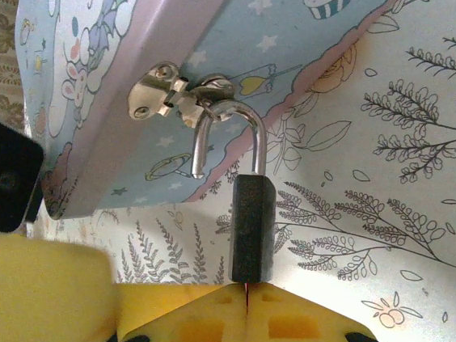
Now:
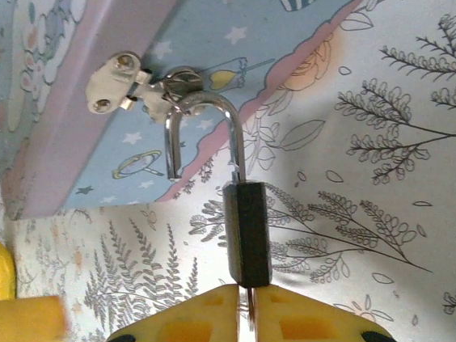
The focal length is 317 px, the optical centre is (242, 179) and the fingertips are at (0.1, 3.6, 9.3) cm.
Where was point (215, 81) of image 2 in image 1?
[245, 87]
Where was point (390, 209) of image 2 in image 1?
[418, 207]
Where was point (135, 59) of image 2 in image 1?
[173, 68]
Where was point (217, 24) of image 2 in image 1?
[249, 34]
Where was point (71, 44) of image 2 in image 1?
[115, 56]
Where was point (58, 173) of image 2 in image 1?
[97, 175]
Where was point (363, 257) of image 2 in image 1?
[391, 255]
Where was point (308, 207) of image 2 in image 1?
[335, 206]
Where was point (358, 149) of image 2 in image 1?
[385, 149]
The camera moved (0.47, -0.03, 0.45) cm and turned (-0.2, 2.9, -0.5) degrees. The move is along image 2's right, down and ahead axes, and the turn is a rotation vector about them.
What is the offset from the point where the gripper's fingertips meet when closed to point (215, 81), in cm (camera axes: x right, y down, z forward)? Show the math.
In image 1: (245, 87)
Lens distortion: small
Without the rotation = (245, 87) rotated by (0.2, -2.9, 0.5) degrees = (230, 86)
Disparity in x = 230 − 215 = 15 px
Pixels from centre = 230 − 242 = -12 px
Depth = (focal length × move right − pixels from centre × move ahead) ÷ disparity = (317 × 0.47 − (-12) × 0.45) ÷ 15 = (148.99 − (-5.4)) ÷ 15 = 154.39 ÷ 15 = 10.3 cm
Right of the camera = (x − centre x) × depth ÷ focal length = (215 − 242) × 10.3 ÷ 317 = -0.9 cm
Down from the camera = (y − centre y) × depth ÷ focal length = (81 − 179) × 10.3 ÷ 317 = -3.2 cm
Offset = (right, down, depth) − fingertips = (-0.9, -3.2, 10.3) − (0.1, 3.6, 9.3) = (-1.0, -6.8, 1.0) cm
Would closing now pinch that exact spot? no
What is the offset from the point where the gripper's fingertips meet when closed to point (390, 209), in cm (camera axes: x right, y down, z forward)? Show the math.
In image 1: (418, 207)
Lens distortion: small
Without the rotation = (418, 207) rotated by (0.2, -2.9, 0.5) degrees = (397, 207)
Disparity in x = 397 − 390 = 7 px, too small to triangulate
Depth ≈ 10.0 cm
Right of the camera = (x − centre x) × depth ÷ focal length = (390 − 242) × 10.0 ÷ 317 = 4.7 cm
Down from the camera = (y − centre y) × depth ÷ focal length = (209 − 179) × 10.0 ÷ 317 = 0.9 cm
Offset = (right, down, depth) − fingertips = (4.7, 0.9, 10.0) − (0.1, 3.6, 9.3) = (4.6, -2.7, 0.7) cm
Would closing now pinch that exact spot? no
